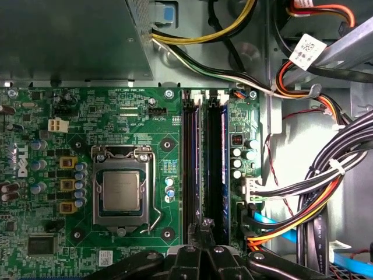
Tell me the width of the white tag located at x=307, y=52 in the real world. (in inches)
0.5in
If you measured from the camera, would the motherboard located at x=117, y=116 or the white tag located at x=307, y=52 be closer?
the white tag
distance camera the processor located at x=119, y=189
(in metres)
0.189m
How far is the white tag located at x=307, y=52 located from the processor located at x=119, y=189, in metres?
0.163m
